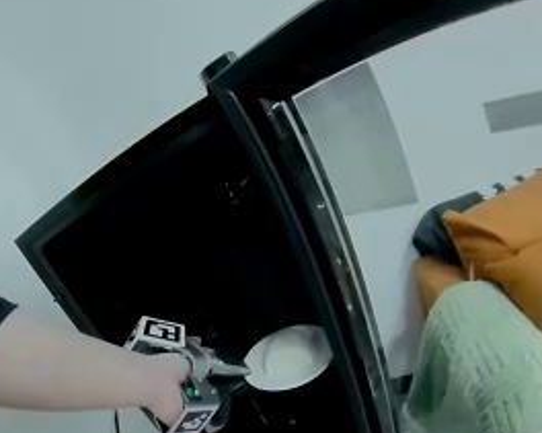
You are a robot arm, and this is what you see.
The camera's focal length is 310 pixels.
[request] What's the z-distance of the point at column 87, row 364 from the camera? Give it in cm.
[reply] Around 24.5 cm
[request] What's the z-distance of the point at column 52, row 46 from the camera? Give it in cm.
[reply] Around 75.2 cm
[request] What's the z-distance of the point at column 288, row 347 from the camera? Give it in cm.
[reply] Around 48.1 cm
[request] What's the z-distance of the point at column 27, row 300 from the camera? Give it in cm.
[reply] Around 62.0 cm
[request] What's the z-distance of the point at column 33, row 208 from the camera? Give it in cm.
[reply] Around 77.1 cm
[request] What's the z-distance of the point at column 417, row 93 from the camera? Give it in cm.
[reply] Around 84.4 cm
